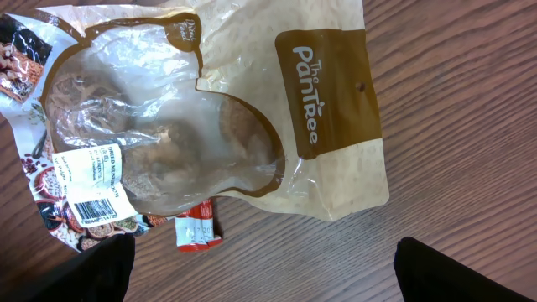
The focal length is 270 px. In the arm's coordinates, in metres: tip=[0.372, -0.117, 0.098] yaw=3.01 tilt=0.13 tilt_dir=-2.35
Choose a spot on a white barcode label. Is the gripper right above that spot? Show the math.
White barcode label: pixel (86, 167)
Where the gripper would land: (257, 170)
Gap right in the image ≈ -0.098 m
Gap up in the image ≈ 0.003 m
Image right, in the arm's axes = (cos(yaw), sin(yaw)) = (cos(3.01), sin(3.01)) = (-0.991, 0.131)
Image up, in the arm's axes = (-sin(yaw), cos(yaw)) = (-0.131, -0.991)
Move = gap right × image right + gap up × image up = -0.098 × (-0.991, 0.131) + 0.003 × (-0.131, -0.991) = (0.097, -0.016) m
Target = tip + move = (0.372, -0.117) + (0.097, -0.016) = (0.469, -0.133) m
Length of the move = √(0.097² + (-0.016)²) = 0.098 m
Lined up (within 0.02 m)? 0.098 ≥ 0.02, so no
